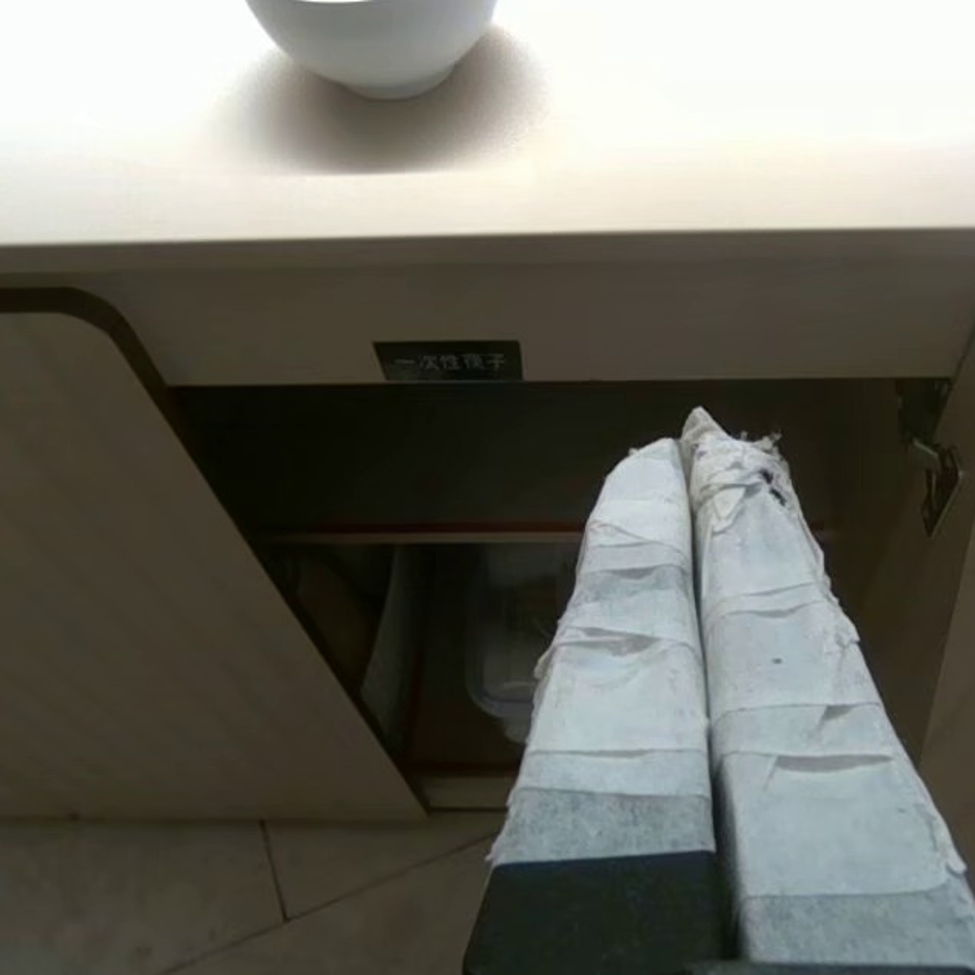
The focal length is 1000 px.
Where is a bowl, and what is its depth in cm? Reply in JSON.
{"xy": [379, 20], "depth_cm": 37.3}
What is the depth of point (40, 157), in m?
0.416
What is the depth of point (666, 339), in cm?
44.4
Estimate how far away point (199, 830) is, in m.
1.194
